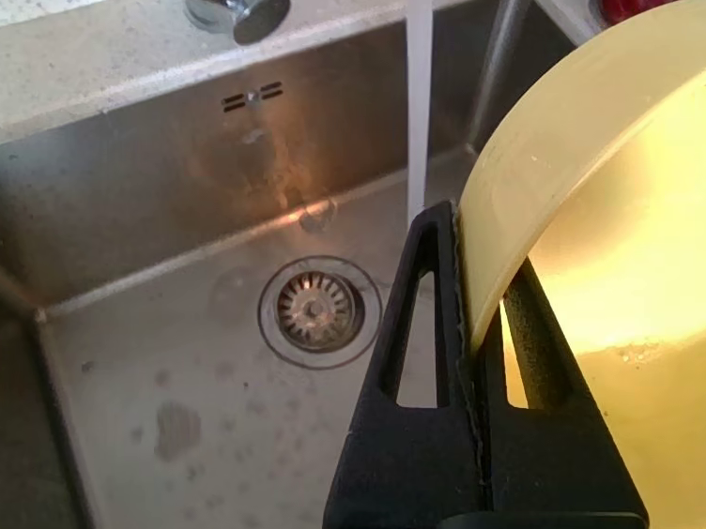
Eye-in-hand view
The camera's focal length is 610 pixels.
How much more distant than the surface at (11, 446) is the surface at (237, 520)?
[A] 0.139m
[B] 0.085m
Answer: B
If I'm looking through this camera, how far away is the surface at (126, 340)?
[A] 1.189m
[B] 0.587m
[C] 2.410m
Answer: B
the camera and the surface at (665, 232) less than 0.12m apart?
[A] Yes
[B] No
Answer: B
